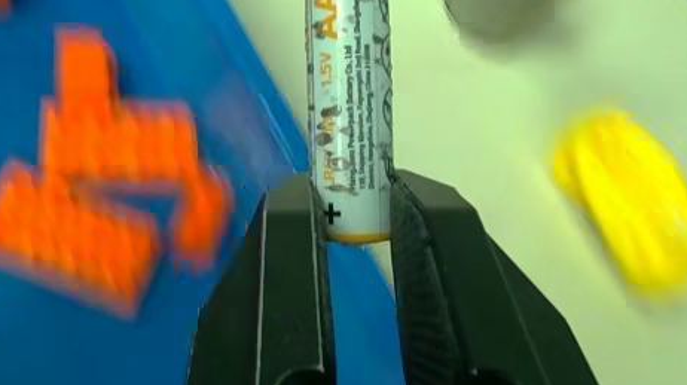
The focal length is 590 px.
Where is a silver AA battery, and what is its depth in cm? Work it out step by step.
Location: (345, 115)
Endpoints: (308, 95), (392, 93)
Size in pixels = √((392 − 308)² + (95 − 93)²) = 84 px
Actual size ≈ 1.4 cm
Distance from the camera = focal length × actual size / size in pixels = 590 × 1.4 / 84 = 9.8 cm
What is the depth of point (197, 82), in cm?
24.2
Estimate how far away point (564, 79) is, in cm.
38.3
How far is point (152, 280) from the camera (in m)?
0.225
